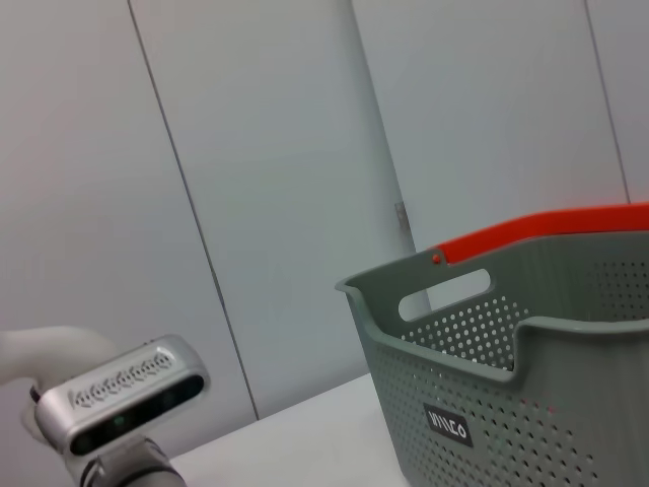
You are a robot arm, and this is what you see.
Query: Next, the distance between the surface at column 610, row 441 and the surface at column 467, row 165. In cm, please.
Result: Approximately 51.1 cm
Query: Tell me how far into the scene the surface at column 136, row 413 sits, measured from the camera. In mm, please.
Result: Approximately 404 mm
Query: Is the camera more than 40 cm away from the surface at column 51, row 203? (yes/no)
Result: Yes
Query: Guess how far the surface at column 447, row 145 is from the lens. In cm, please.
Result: Approximately 79.7 cm
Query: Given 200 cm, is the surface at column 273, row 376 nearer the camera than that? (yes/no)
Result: Yes
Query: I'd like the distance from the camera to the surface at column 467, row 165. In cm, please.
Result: Approximately 77.1 cm
